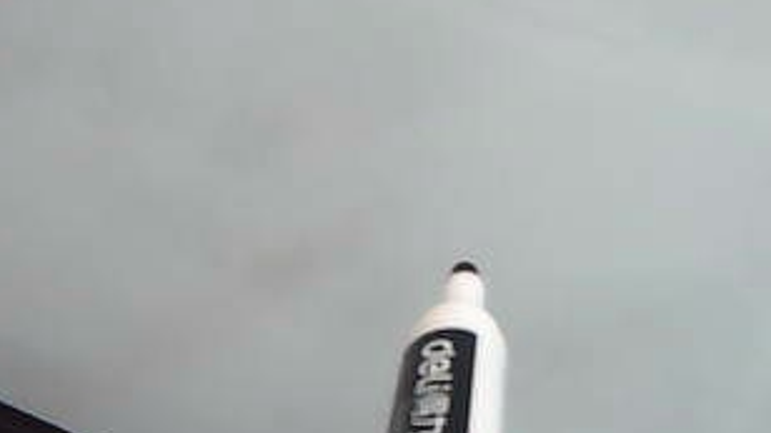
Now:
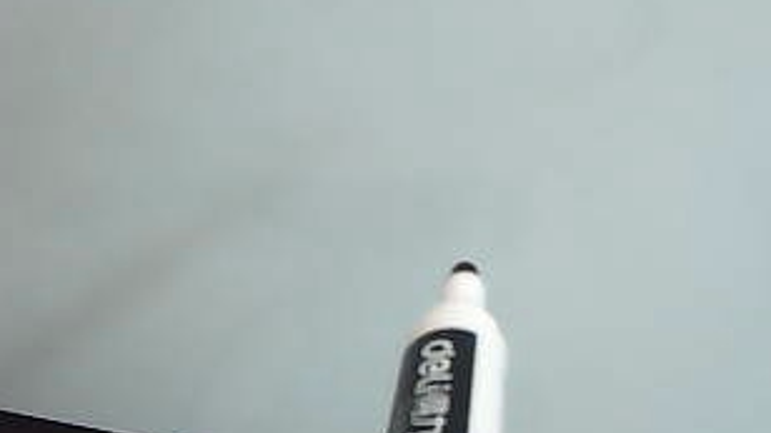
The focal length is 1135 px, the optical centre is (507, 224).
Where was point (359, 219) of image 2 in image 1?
out of view
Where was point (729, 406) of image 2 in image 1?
out of view
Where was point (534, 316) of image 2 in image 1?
out of view
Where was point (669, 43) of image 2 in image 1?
out of view
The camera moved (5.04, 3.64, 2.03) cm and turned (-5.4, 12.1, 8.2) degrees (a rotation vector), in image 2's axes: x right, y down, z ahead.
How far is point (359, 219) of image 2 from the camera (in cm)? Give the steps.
In image 1: out of view, so can't triangulate
Depth ≈ 33.7 cm
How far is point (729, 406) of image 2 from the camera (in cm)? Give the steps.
In image 1: out of view, so can't triangulate
Depth ≈ 36.2 cm
